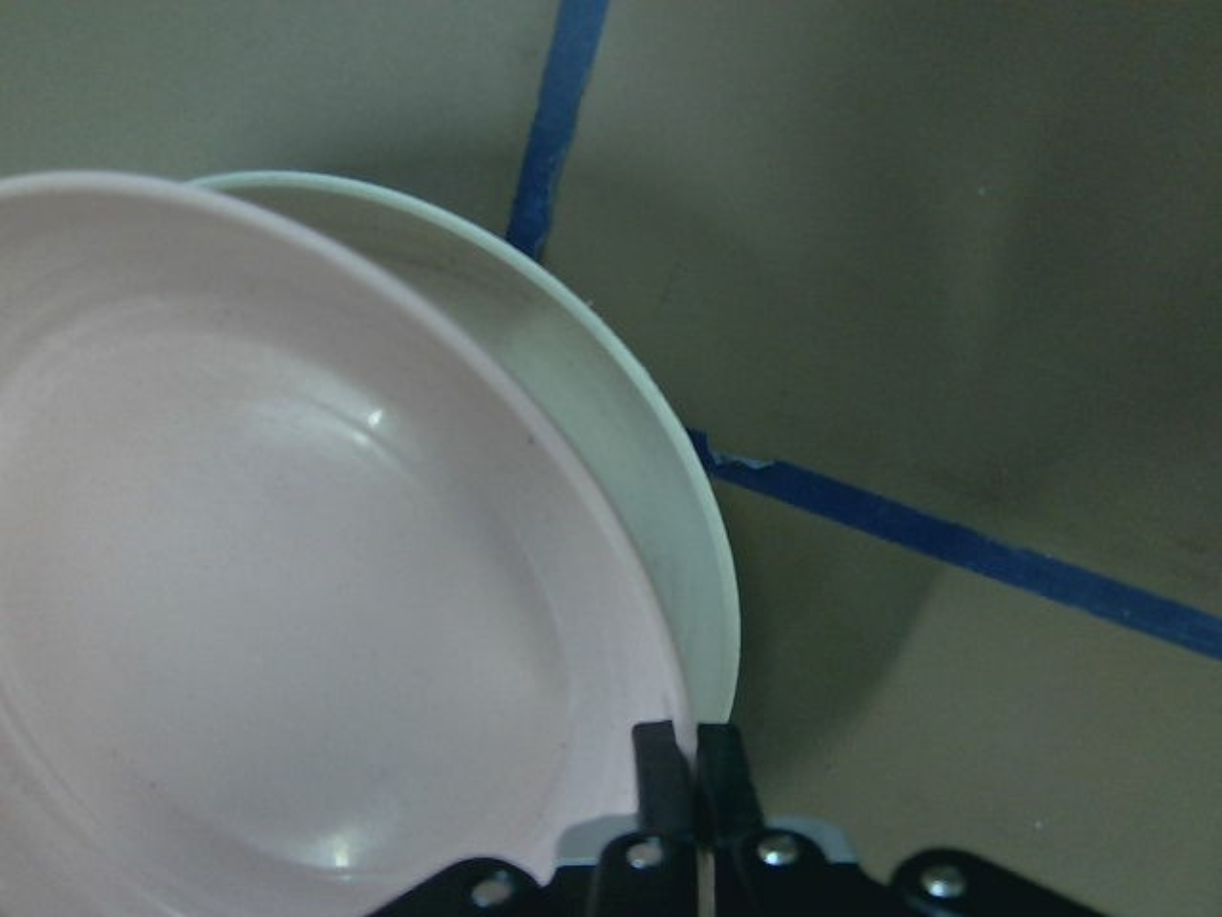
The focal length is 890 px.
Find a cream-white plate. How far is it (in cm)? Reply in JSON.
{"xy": [590, 392], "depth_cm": 19.3}
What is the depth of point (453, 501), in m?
0.168
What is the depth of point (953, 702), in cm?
22.0
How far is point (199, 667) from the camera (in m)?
0.186
